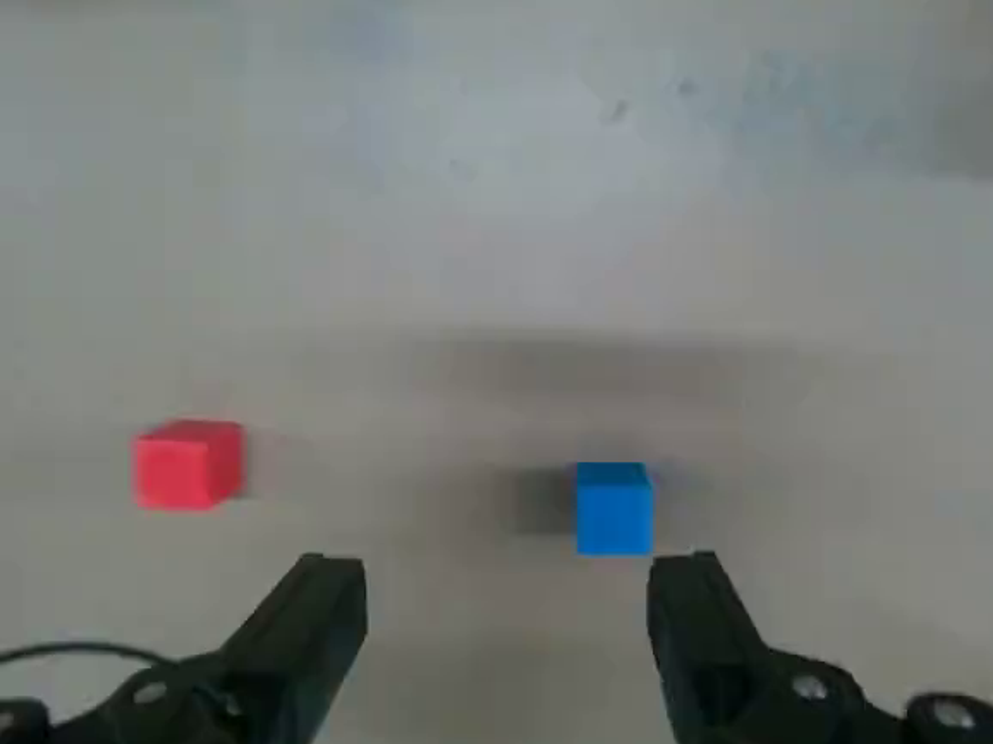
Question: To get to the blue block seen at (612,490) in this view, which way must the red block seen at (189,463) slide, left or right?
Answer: right

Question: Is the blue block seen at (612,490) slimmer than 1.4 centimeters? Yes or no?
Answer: no

